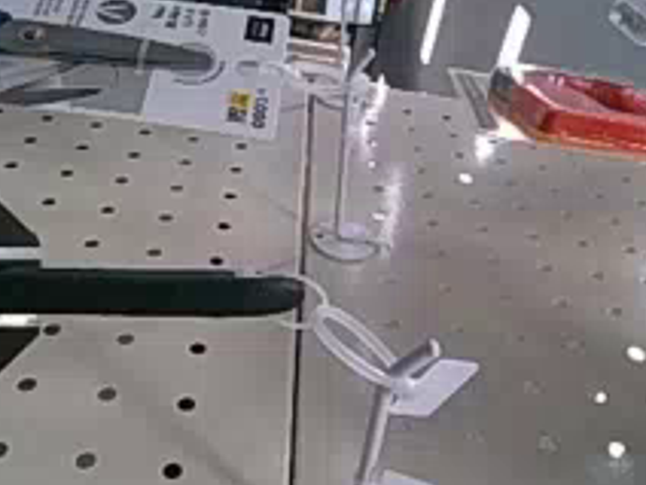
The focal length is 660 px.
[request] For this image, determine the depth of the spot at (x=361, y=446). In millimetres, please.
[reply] 235
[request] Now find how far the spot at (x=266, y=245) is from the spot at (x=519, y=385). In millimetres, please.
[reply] 134
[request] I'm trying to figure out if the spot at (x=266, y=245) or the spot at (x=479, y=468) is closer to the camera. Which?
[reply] spot at (x=479, y=468)
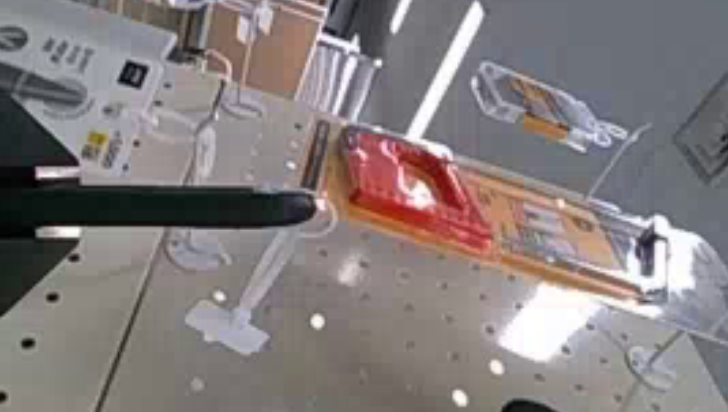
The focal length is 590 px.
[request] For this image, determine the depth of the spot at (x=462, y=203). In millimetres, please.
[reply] 318
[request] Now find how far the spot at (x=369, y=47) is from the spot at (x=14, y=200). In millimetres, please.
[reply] 5913
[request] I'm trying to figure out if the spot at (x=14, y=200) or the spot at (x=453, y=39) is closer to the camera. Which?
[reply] spot at (x=14, y=200)
